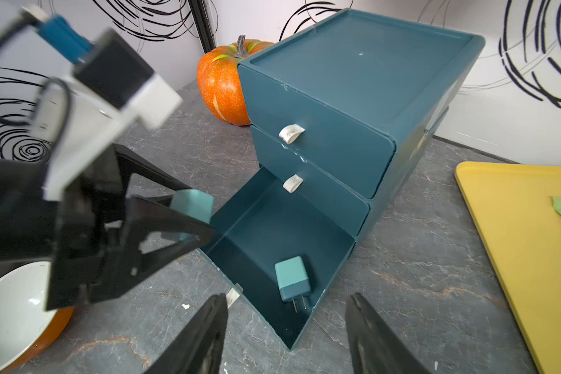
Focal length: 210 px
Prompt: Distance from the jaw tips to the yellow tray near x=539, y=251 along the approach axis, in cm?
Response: 17.8

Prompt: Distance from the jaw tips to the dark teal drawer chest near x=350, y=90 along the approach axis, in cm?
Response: 13.8

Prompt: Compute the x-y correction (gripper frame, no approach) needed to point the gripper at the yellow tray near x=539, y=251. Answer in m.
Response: right 0.370, down 0.136

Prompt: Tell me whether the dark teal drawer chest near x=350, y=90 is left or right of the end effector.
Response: right

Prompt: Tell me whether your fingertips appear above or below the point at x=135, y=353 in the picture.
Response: above

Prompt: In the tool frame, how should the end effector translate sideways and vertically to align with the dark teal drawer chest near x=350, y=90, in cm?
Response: right 5.5, up 7.1

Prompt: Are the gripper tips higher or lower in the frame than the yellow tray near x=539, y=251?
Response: lower

